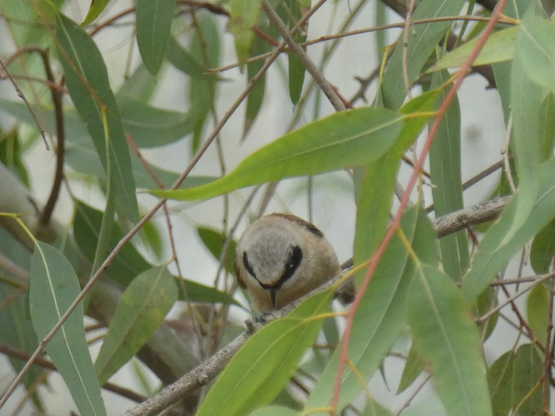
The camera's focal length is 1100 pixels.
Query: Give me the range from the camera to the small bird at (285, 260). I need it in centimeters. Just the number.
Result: 45.6
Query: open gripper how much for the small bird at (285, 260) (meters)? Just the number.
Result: 0.045
